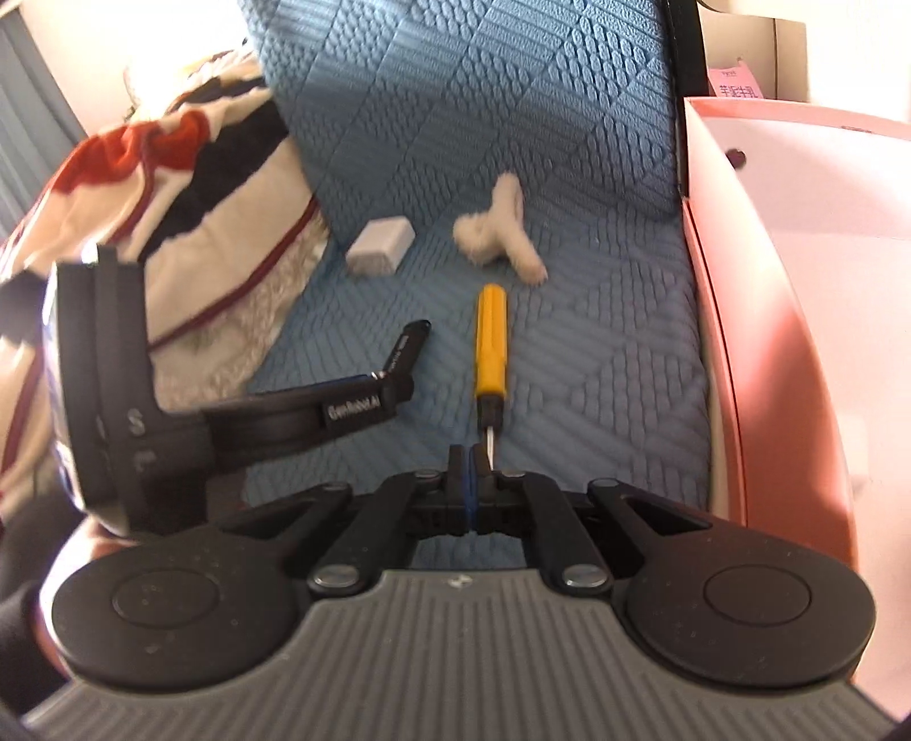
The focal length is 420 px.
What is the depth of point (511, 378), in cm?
26.9
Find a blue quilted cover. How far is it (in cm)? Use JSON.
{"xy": [406, 104], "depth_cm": 31.9}
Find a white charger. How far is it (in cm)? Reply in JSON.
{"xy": [377, 251], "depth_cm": 37.1}
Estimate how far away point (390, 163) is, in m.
0.366
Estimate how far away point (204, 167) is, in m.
0.320
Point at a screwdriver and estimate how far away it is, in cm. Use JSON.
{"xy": [488, 418], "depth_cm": 23.2}
